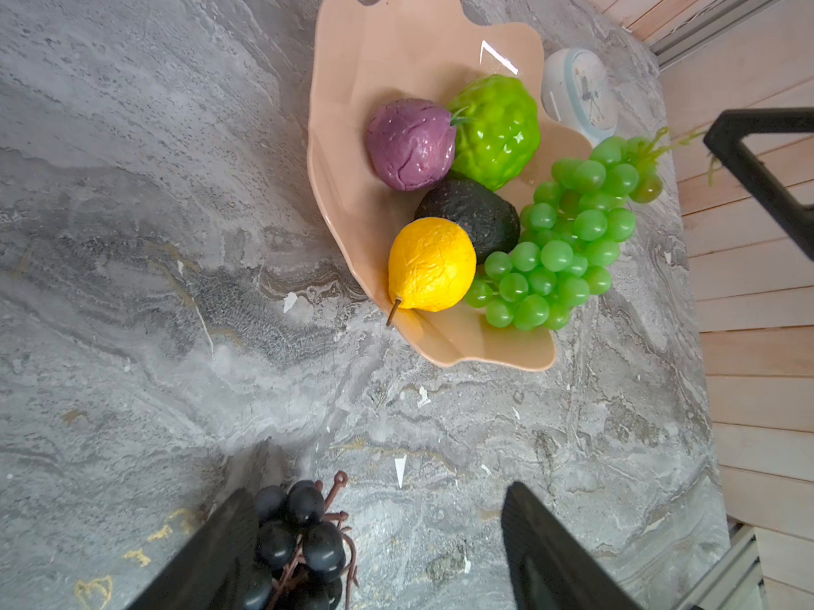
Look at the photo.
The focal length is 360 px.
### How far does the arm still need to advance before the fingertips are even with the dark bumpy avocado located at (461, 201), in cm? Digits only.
17.3

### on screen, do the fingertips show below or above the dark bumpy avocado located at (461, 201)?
below

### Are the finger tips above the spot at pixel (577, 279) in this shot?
no

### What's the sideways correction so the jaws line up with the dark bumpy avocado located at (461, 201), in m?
0.057 to the right

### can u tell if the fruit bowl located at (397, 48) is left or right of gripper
right

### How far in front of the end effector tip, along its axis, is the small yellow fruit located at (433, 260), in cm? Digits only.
12.1

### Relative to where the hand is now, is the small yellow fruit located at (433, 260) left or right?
right

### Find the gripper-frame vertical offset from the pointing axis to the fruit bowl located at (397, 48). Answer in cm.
12.2 up

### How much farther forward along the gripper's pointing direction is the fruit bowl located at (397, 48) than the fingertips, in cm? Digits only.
22.9

